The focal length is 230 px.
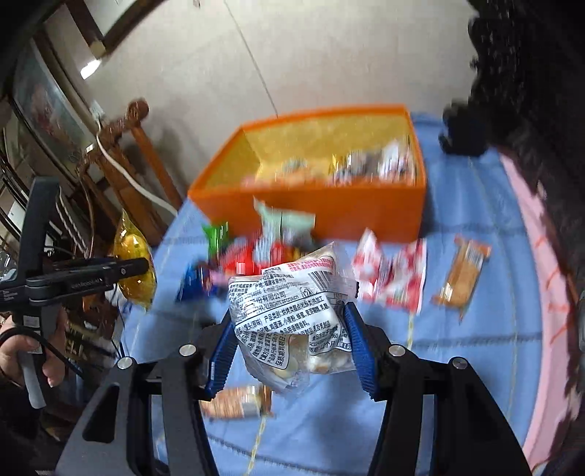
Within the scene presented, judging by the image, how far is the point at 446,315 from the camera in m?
0.216

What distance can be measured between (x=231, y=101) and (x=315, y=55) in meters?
0.238

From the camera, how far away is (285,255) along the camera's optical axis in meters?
0.278

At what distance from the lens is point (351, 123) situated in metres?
0.356

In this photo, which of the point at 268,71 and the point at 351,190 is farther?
the point at 268,71

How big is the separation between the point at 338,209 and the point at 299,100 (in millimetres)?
338

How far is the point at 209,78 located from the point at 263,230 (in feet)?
1.388

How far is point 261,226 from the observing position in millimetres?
337

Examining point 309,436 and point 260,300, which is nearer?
point 260,300

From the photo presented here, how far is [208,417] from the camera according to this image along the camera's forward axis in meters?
0.230

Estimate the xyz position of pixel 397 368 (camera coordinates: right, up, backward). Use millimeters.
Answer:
(37, -42, -65)

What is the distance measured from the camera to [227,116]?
1.639 ft

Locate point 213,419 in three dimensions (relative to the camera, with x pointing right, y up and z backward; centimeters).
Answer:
(-11.0, -23.3, -22.7)

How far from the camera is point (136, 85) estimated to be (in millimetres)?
406

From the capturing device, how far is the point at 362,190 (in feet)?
0.733

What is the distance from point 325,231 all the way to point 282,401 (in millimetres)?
230

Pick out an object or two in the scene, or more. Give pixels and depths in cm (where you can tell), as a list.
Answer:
- brown bar (463, 275): 21.2 cm
- blue cloth (477, 364)
- red-and-white packet (395, 278): 25.6 cm
- pale green packet (283, 223): 26.3 cm

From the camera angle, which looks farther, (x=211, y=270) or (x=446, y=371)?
(x=211, y=270)
